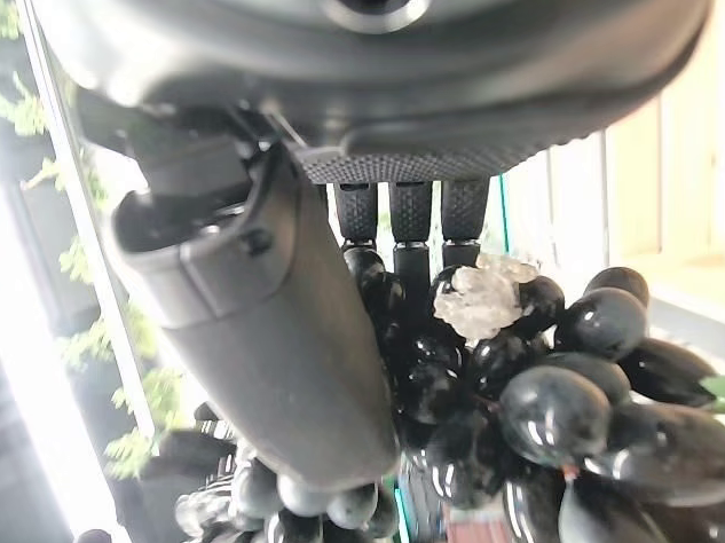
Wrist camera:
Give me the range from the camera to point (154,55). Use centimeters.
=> 4.3 cm
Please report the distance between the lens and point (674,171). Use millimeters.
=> 456 mm
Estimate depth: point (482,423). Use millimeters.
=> 83 mm
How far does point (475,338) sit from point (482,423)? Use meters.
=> 0.022 m
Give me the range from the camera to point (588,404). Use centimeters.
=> 6.9 cm
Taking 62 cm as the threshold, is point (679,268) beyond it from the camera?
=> no
